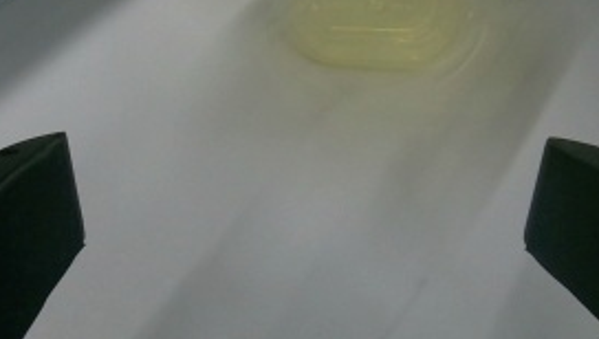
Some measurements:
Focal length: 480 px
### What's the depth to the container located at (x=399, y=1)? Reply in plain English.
18 cm, roughly.

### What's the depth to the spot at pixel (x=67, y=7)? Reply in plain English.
18 cm, roughly.

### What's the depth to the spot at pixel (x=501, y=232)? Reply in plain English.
14 cm, roughly.

